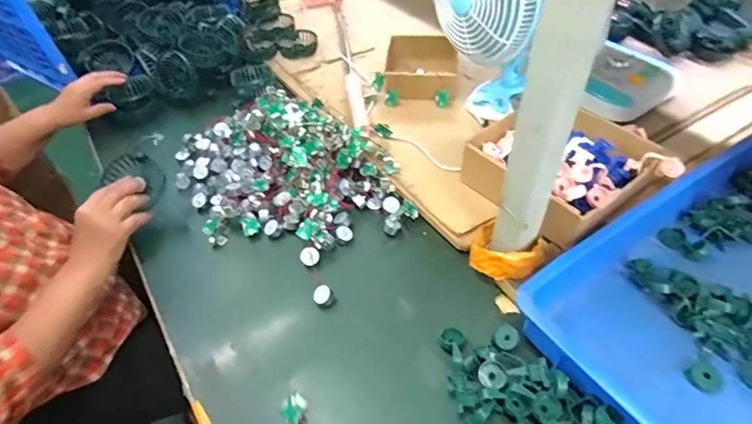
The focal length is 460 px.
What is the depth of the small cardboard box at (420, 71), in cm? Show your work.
Endpoints: (385, 68), (457, 68)
Actual span ≈ 14.2 cm
Apparent span = 457 − 385 = 72 px
Depth = focal length × actual span / apparent span = 460 × 14.2 / 72 = 90.7 cm
